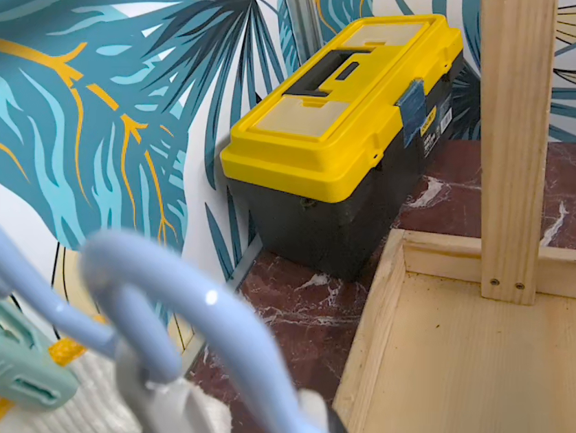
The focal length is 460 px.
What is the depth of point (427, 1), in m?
0.684
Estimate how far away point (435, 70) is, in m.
0.596
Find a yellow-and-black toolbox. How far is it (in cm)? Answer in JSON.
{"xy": [327, 151], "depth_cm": 46.4}
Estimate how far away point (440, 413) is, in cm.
40.2
